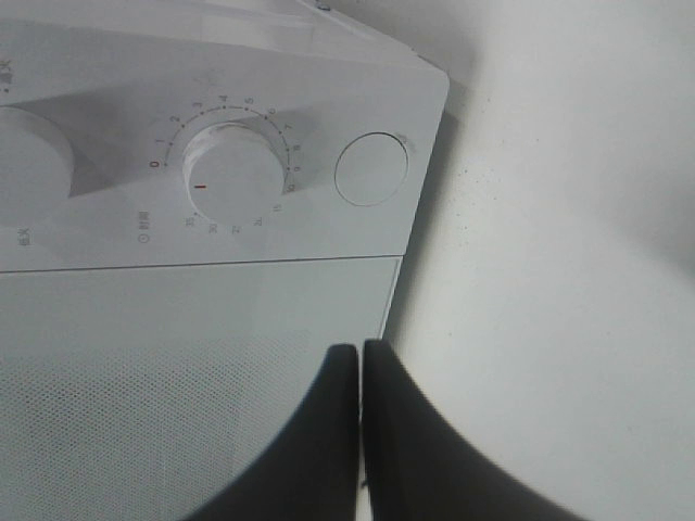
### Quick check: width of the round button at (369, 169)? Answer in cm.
It measures about 3.4 centimetres.

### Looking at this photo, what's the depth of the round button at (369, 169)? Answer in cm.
Around 23.5 centimetres.

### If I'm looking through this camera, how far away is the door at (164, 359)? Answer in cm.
Somewhere near 24.2 centimetres.

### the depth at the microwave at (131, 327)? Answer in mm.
Estimated at 229 millimetres.

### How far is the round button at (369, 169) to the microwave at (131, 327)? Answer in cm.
Looks like 12.0 centimetres.

